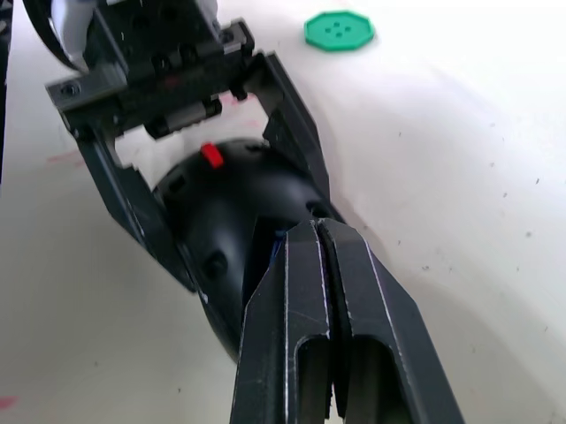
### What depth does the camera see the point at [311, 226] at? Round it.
9 cm

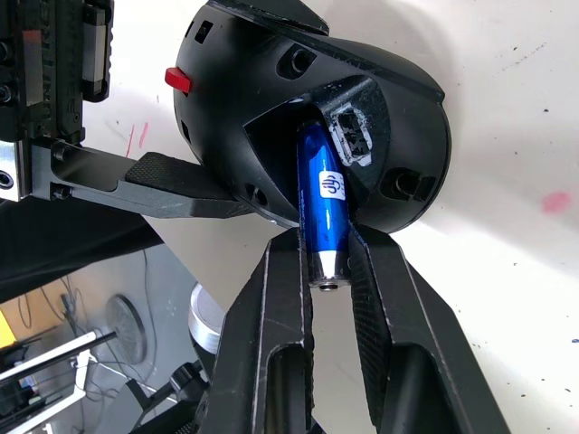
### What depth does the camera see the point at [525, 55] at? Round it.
8 cm

